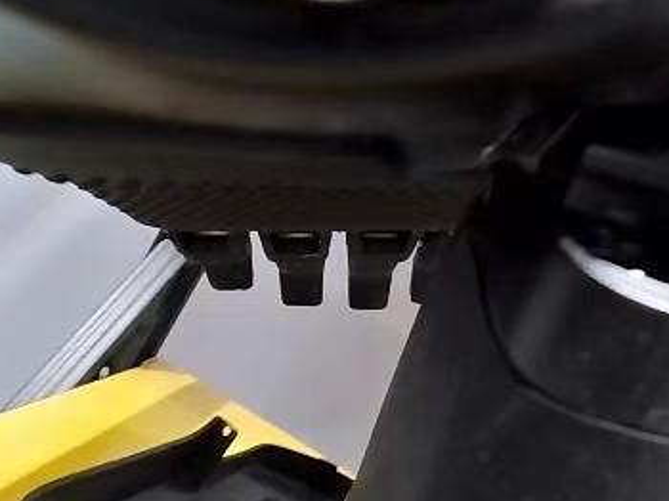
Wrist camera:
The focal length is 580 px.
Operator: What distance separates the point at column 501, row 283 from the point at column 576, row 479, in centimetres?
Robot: 2.0cm
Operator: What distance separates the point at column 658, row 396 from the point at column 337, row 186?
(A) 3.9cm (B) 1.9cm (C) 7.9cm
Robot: A
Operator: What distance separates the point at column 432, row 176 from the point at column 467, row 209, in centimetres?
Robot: 0.9cm
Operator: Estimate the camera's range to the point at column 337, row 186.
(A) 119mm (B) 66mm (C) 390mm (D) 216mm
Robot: B
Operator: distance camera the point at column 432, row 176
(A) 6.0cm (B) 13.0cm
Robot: A
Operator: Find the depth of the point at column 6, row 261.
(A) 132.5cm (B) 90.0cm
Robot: B
